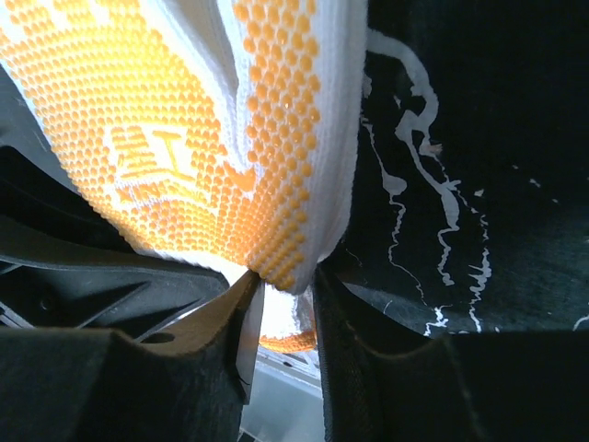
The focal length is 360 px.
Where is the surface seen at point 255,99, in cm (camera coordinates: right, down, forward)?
(-1.0, -3.1, 8.9)

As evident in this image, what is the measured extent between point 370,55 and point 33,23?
0.102 metres

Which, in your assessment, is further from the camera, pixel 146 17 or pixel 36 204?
pixel 36 204

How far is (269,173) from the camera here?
0.334 ft

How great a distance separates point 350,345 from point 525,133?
0.056m

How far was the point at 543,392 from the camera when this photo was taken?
0.097 feet

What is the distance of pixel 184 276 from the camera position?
6.49 inches

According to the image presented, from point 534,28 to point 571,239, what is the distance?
0.049 meters

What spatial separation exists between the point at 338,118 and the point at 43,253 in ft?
0.445

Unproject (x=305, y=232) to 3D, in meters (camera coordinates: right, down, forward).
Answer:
(0.003, 0.002, 0.111)

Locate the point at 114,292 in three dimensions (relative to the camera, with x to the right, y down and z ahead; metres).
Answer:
(-0.085, 0.032, 0.168)

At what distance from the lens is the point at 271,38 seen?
0.076m

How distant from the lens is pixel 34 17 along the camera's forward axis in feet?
0.347

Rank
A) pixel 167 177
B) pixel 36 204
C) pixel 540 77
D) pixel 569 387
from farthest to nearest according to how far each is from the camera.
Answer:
pixel 36 204 → pixel 167 177 → pixel 540 77 → pixel 569 387

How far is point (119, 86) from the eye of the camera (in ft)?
0.369

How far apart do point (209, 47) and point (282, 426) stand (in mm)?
439

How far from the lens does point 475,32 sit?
0.213 feet

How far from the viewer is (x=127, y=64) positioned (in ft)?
0.346

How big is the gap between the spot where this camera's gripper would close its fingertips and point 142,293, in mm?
75

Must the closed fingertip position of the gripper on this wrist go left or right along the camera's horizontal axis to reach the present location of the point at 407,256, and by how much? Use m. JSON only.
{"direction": "right", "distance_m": 0.039}

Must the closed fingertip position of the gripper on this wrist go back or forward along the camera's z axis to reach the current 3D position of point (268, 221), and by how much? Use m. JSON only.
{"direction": "back", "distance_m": 0.035}

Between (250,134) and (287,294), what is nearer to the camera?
(250,134)

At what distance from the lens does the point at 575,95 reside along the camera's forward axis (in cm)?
6.3

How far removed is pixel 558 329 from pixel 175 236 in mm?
137

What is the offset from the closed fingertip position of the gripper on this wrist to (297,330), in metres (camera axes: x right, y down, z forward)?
(0.004, 0.026, 0.007)

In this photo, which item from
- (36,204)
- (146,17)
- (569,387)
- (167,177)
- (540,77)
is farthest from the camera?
(36,204)

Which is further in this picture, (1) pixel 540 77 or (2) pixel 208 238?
(2) pixel 208 238
